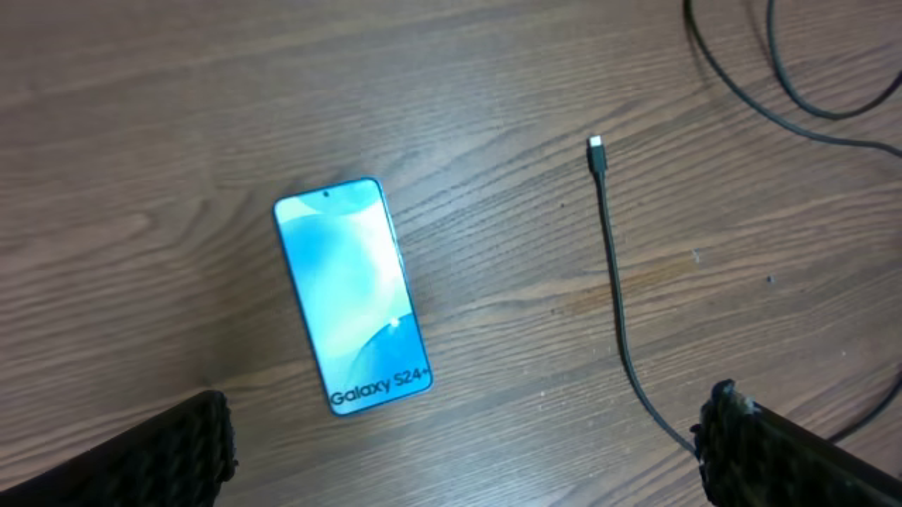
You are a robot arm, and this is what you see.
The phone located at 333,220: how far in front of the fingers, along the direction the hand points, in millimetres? roughly 222 millimetres
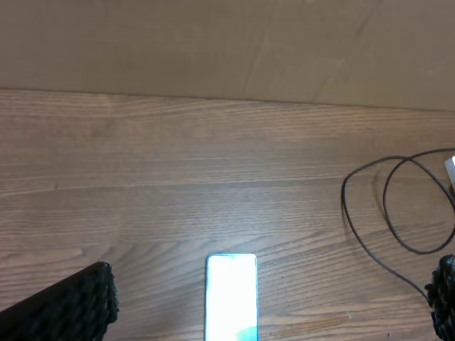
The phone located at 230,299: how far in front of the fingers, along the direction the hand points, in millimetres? roughly 248 millimetres
